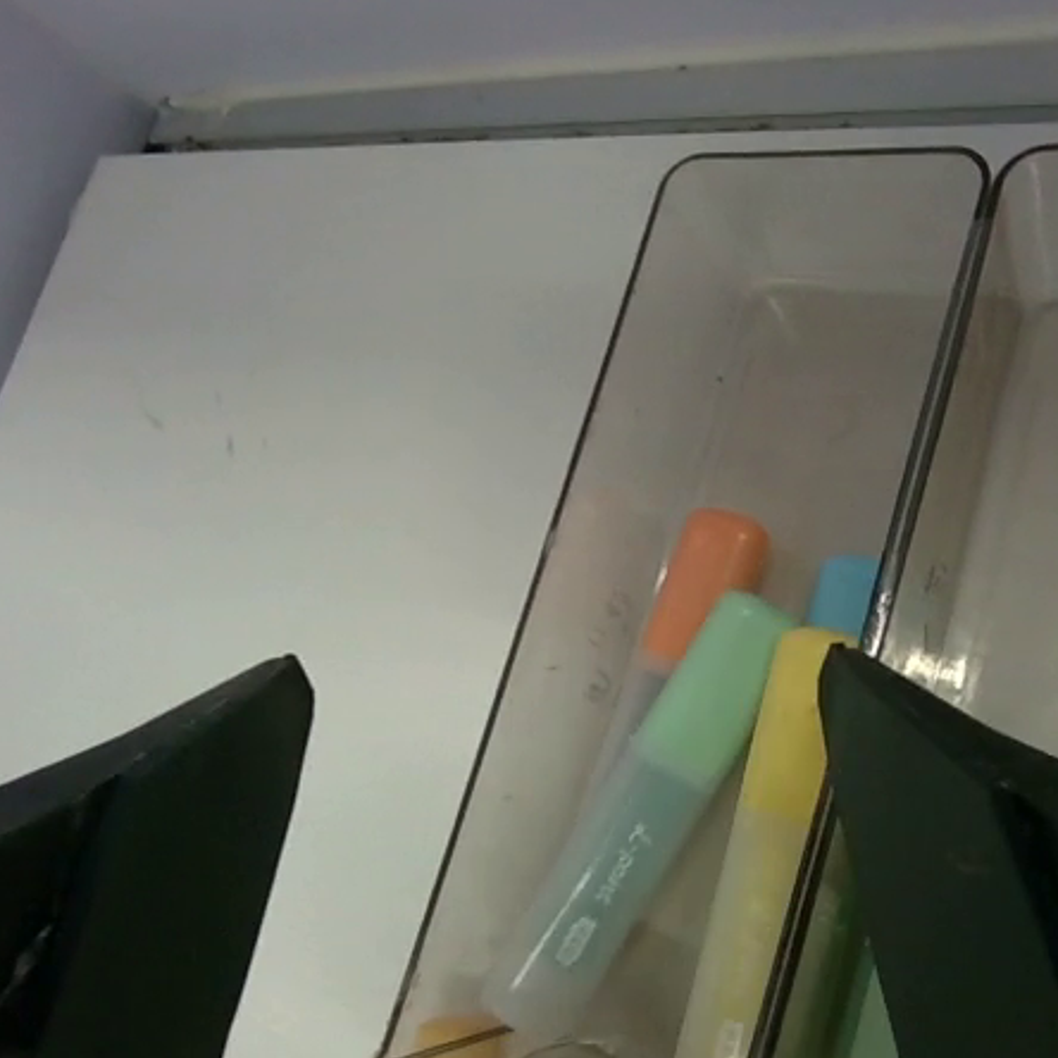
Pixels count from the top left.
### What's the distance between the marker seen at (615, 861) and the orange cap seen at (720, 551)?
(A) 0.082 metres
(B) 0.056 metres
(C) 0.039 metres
A

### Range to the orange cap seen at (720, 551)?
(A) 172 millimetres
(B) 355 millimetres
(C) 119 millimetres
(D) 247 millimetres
D

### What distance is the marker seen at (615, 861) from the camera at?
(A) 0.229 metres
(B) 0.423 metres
A

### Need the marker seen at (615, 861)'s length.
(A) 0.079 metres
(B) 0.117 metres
B

